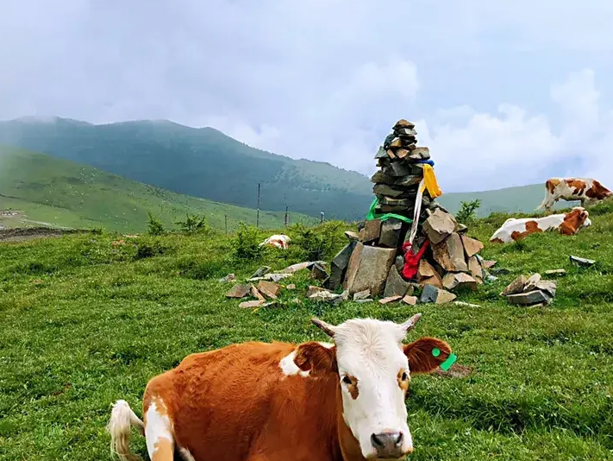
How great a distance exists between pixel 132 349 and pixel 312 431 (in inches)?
254

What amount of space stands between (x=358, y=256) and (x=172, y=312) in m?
5.26

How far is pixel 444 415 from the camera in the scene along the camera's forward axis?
22.6 feet

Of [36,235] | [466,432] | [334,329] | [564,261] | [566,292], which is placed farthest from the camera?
[36,235]

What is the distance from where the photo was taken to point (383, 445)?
3.74m

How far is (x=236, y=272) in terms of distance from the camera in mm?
17404

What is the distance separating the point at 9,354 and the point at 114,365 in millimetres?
2615

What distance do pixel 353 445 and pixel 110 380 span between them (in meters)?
5.74

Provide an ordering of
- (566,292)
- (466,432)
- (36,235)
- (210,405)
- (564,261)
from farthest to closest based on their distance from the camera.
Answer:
1. (36,235)
2. (564,261)
3. (566,292)
4. (466,432)
5. (210,405)

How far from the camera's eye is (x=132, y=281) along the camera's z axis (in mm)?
16609

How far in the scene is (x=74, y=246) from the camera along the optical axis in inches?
853

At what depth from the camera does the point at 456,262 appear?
14.0 m

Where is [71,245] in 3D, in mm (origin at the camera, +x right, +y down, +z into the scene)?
(-10552, 710, 21943)

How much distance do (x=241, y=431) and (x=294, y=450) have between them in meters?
0.63

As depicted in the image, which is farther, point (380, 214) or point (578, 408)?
point (380, 214)

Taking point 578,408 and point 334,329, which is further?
point 578,408

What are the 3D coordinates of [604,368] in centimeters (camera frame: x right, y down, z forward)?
(449, 209, 764)

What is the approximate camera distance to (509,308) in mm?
11287

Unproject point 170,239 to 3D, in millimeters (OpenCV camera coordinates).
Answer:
(-6713, 482, 24177)

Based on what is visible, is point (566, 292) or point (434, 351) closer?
point (434, 351)

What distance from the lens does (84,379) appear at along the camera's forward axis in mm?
8785

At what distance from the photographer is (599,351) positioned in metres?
8.46

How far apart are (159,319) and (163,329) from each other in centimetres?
85
